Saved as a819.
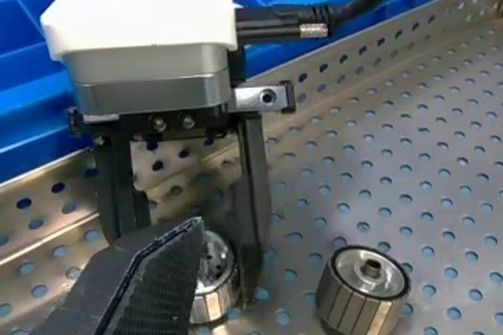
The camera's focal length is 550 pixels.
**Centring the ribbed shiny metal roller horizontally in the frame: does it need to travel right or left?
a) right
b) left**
b

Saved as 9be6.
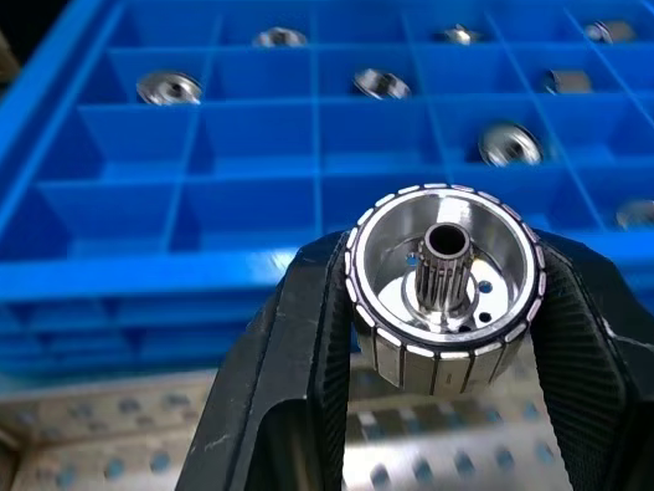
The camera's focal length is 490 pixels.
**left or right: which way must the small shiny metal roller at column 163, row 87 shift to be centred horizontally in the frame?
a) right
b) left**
a

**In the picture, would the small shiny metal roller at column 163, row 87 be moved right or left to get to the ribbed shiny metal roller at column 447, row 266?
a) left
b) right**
b

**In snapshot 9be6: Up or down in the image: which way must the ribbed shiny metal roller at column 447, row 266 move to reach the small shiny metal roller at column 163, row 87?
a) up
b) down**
a

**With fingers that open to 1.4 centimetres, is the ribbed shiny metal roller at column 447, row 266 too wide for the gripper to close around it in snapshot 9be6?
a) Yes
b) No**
a

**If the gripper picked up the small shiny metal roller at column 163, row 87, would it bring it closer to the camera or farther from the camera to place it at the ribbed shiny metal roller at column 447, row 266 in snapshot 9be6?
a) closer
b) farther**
a

